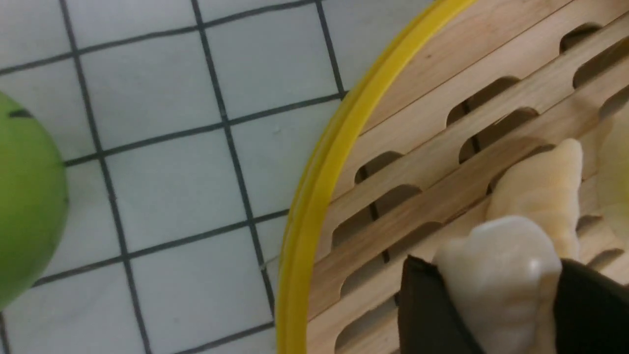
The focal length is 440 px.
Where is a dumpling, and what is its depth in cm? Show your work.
Position in the image: (536, 192)
Opposite edges: (492, 195), (578, 199)
Size in pixels = sqrt((578 - 492)**2 + (199 - 195)**2) = 86 px
Real size ~ 2.6 cm
Depth = focal length * real size / size in pixels = 440 * 2.6 / 86 = 13.3 cm
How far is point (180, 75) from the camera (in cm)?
17.6
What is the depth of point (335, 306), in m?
0.148
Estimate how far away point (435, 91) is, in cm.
16.4
